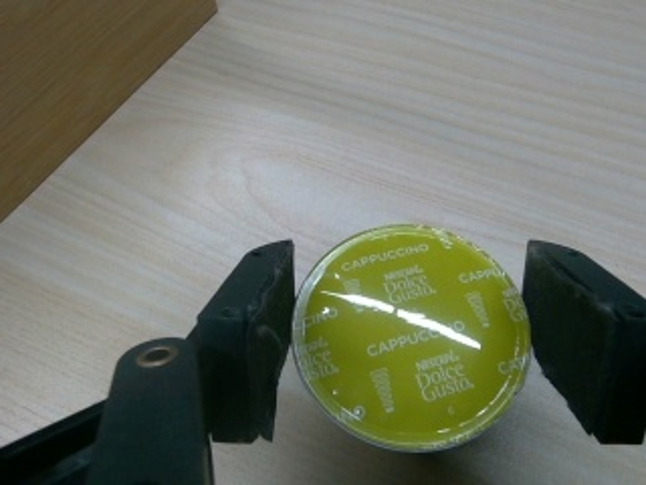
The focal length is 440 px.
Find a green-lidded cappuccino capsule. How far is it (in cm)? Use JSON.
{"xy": [410, 322], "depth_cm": 8.0}
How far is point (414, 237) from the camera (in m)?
0.091
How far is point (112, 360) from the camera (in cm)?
12.8
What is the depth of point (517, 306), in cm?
8.4
